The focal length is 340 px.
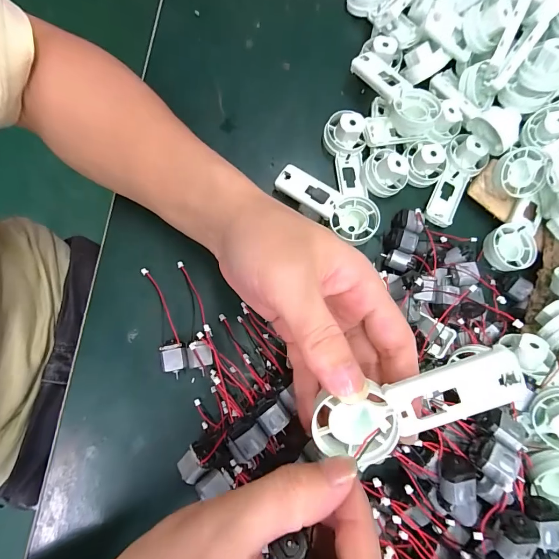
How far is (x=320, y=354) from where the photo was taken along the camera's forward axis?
0.487 feet

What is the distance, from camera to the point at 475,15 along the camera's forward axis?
0.293 meters

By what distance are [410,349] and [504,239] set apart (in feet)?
0.637

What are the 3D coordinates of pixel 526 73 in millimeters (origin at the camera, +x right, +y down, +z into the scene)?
(211, -176, 291)

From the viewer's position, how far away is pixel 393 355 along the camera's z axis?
0.554 ft

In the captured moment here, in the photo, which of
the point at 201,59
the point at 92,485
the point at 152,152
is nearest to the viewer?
the point at 152,152

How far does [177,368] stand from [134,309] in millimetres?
61

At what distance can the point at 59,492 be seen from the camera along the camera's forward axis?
242mm

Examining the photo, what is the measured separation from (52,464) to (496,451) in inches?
11.65

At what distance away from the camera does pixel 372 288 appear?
6.66 inches

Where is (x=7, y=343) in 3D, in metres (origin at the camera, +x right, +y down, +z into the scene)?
(-0.265, 0.062, 0.331)

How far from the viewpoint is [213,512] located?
5.26 inches

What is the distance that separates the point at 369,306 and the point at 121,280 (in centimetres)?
19.9

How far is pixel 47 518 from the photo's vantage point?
0.773ft

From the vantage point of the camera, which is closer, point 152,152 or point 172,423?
point 152,152

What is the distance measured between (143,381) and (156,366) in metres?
0.015

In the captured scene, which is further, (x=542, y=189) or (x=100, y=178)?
(x=542, y=189)

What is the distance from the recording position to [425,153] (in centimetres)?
29.5

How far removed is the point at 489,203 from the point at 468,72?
0.121 metres

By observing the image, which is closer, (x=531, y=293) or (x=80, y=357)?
(x=80, y=357)

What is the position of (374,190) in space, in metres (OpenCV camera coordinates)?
(0.085, -0.079, 0.301)

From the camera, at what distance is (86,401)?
25.2 cm

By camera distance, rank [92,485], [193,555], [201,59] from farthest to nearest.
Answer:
1. [201,59]
2. [92,485]
3. [193,555]
